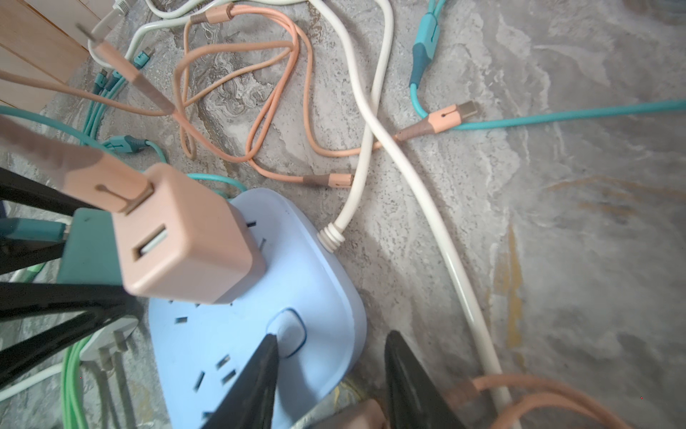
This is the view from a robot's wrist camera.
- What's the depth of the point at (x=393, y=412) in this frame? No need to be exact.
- 8 cm
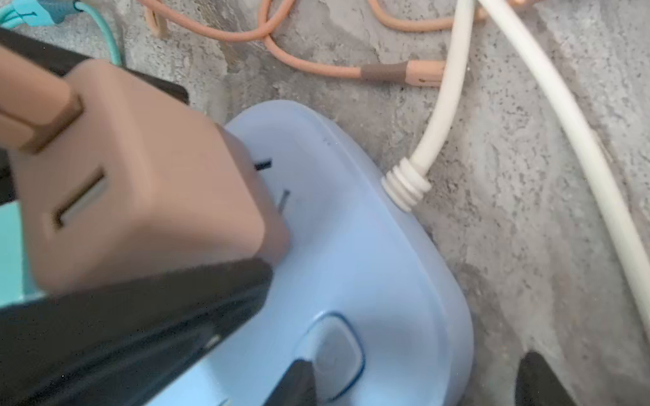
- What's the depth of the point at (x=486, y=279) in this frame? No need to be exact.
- 12 cm
